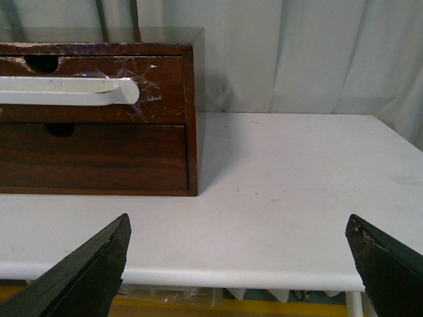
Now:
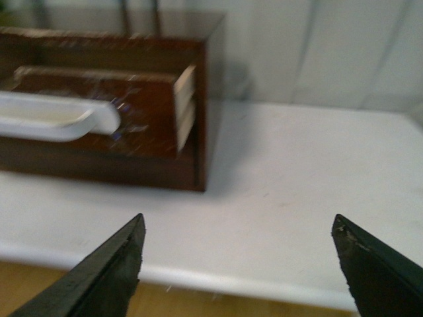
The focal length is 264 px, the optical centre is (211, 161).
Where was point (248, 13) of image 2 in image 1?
[224, 28]
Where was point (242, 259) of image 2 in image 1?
[240, 252]
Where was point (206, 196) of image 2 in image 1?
[198, 199]
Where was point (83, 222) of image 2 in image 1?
[75, 232]
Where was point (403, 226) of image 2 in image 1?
[386, 211]
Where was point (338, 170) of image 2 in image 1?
[321, 166]
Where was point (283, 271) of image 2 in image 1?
[281, 259]
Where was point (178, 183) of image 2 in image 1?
[170, 187]
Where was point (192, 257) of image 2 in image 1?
[190, 256]
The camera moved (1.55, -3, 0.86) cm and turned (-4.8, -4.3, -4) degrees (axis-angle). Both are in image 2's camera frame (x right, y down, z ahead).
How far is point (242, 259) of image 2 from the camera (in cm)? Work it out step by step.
Same point in image 1: (240, 252)
Lens distortion: small
Corrected for the turn = (240, 252) rotated by (4.8, 4.3, 4) degrees = (254, 231)
Parallax in y = 231 - 259 = -28 px
Pixels from centre = 231 - 161 = 70 px
Depth = (focal length * move down - pixels from centre * move ahead) / parallax = (264 * (-3) - 70 * 0.86) / (-28) = (-792 - 60.2) / (-28) = -852.2 / (-28) = 30.4 cm
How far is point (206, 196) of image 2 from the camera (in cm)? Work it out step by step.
Same point in image 1: (198, 199)
Lens distortion: small
Corrected for the turn = (198, 199) rotated by (4.8, 4.3, 4) degrees = (216, 176)
Parallax in y = 176 - 196 = -20 px
Pixels from centre = 176 - 161 = 15 px
Depth = (focal length * move down - pixels from centre * move ahead) / parallax = (264 * (-3) - 15 * 0.86) / (-20) = (-792 - 12.9) / (-20) = -804.9 / (-20) = 40.2 cm
